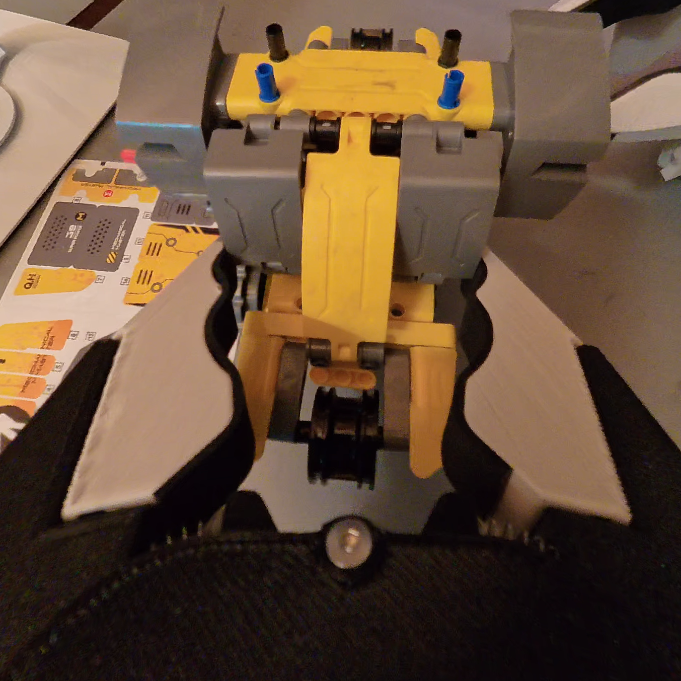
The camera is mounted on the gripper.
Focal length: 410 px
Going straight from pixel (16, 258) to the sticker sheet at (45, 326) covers 4.9 cm.
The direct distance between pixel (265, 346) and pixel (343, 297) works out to 3.0 cm.
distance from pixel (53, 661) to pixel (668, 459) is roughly 8.7 cm
